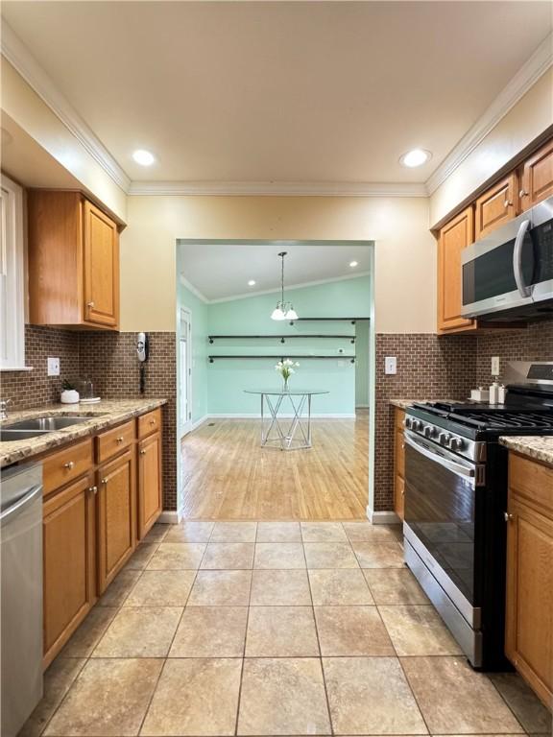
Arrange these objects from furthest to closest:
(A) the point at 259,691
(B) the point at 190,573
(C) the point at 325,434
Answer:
(C) the point at 325,434 > (B) the point at 190,573 > (A) the point at 259,691

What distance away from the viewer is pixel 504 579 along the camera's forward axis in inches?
52.0

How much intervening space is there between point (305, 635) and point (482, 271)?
197cm

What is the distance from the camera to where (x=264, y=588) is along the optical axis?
183cm

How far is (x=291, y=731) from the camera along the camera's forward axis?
110 centimetres

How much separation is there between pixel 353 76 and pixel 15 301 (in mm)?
2088

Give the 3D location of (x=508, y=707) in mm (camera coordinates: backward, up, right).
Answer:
(-1198, -1149, 785)

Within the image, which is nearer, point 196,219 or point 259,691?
point 259,691

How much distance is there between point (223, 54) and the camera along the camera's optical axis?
58.1 inches

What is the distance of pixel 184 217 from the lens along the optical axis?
8.49 feet

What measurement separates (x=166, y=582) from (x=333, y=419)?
584 cm

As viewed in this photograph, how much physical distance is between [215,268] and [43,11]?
4.08 m

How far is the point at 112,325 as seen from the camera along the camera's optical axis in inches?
98.2

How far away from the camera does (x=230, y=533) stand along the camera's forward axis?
243 centimetres

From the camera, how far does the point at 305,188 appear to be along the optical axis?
2.54 metres

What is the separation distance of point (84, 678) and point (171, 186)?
2.74m

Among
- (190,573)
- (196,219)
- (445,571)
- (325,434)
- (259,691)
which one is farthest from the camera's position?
(325,434)

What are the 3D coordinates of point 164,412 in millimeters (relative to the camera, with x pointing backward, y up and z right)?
(-2598, -321, -821)

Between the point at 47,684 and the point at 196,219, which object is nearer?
the point at 47,684

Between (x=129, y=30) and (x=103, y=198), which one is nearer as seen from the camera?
(x=129, y=30)

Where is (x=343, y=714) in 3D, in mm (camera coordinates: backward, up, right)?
(-1160, -1134, 219)

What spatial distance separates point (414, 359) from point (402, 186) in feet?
4.10

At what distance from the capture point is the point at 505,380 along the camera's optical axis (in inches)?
86.4
